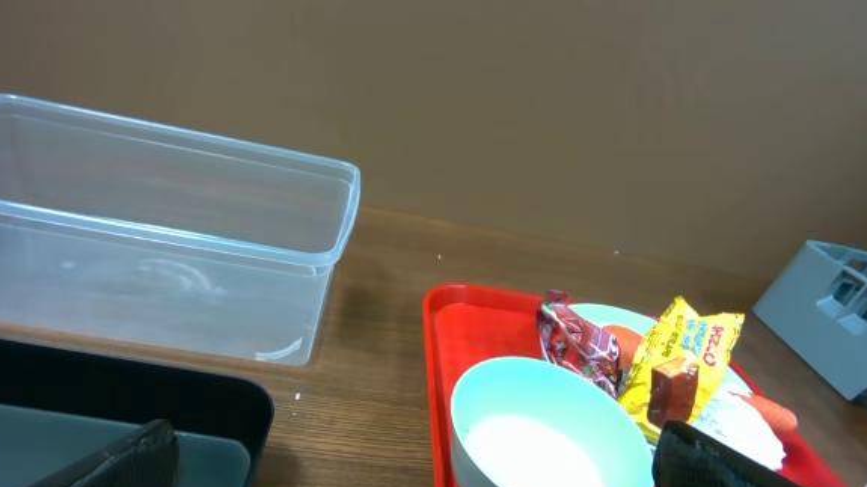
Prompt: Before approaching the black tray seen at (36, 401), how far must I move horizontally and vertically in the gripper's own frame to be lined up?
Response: Left by 21.5 centimetres, down by 11.2 centimetres.

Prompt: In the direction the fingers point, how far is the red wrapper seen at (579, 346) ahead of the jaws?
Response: 24.9 centimetres.

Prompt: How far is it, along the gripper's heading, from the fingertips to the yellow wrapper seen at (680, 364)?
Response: 19.6 centimetres.

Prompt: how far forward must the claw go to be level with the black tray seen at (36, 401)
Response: 14.0 centimetres.

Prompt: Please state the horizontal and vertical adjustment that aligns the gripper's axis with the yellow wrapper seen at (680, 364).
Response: Right by 17.4 centimetres, down by 12.6 centimetres.

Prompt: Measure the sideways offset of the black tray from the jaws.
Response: Left by 21.5 centimetres.

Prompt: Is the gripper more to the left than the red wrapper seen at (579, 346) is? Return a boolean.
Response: True

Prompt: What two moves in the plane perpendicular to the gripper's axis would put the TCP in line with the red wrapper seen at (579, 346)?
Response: Right by 12.4 centimetres, down by 14.8 centimetres.

